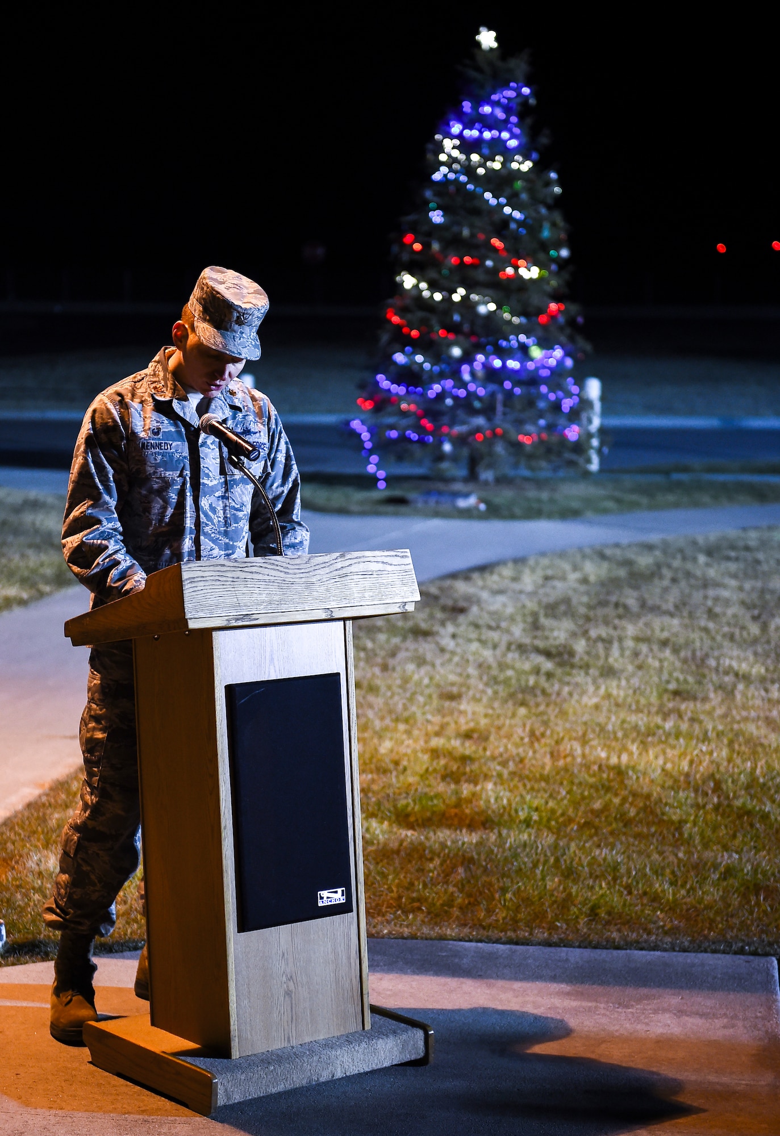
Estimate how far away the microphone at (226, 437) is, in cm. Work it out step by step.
Edge pixels: (200, 417), (256, 460)
True span across the view: about 17.6 cm
Span in pixels = sqrt((256 - 200)^2 + (460 - 417)^2) = 71 px
Focal length: about 2850 px
Depth = focal length * true span / span in pixels = 2850 * 17.6 / 71 = 706.5 cm
